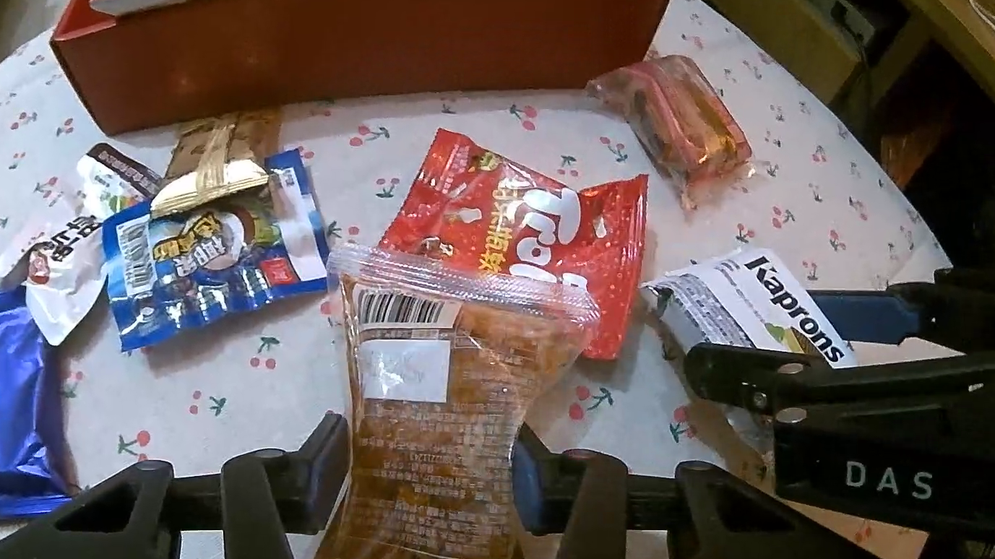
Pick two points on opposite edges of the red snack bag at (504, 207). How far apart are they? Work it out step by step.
Physical size: about 9.8 cm
Opposite edges: (422, 164), (639, 277)
Apparent size = sqrt((639 - 422)^2 + (277 - 164)^2) = 245 px
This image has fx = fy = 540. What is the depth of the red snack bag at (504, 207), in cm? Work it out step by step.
Depth = focal length * physical size / apparent size = 540 * 9.8 / 245 = 21.6 cm
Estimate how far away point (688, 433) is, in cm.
19.3
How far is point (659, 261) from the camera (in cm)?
22.4
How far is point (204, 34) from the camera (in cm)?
19.6
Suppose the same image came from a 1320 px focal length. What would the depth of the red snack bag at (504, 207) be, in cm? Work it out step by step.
Depth = focal length * physical size / apparent size = 1320 * 9.8 / 245 = 52.8 cm
